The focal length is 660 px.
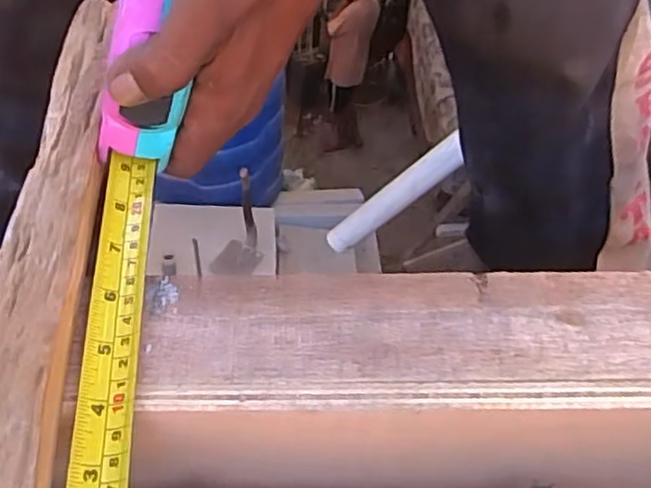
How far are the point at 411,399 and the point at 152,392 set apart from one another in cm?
10.1

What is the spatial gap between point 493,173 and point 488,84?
71 millimetres

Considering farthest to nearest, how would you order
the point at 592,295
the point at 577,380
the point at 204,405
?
the point at 592,295
the point at 577,380
the point at 204,405

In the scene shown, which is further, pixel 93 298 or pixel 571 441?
pixel 571 441

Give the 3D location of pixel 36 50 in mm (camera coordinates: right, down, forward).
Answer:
(-196, -131, 425)

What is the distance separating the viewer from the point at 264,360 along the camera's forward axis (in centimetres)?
26.3

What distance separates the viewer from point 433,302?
29.4cm

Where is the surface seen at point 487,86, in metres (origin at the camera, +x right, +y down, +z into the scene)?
(0.122, -0.121, 0.527)

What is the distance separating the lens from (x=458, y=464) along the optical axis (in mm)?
312

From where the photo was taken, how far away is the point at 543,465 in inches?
12.41

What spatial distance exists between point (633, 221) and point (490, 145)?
151 millimetres

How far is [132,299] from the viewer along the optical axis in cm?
27.0

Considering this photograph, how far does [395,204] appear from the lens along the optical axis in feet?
8.107

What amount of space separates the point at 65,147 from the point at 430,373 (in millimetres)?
197

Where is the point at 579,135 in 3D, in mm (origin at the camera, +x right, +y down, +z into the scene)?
(184, -79, 510)

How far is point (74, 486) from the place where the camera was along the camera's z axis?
0.719 feet

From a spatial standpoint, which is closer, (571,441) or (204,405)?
(204,405)

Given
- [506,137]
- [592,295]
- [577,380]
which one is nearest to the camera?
[577,380]

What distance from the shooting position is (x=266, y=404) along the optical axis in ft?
0.823

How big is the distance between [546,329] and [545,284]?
0.083 feet

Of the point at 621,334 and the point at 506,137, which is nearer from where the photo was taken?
the point at 621,334

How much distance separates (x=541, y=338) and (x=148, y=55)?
0.654 feet

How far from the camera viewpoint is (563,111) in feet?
1.599
